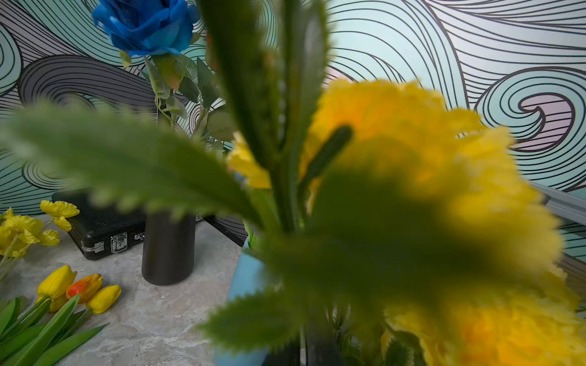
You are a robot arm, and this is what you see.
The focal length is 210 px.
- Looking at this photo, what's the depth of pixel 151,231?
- Roughly 398 mm.
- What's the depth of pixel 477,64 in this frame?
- Roughly 330 mm.
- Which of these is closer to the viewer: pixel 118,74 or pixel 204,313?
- Pixel 204,313.
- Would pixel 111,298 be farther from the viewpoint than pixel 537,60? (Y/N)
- Y.
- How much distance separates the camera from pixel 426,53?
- Roughly 360 mm.
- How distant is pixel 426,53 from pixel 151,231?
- Roughly 593 mm.
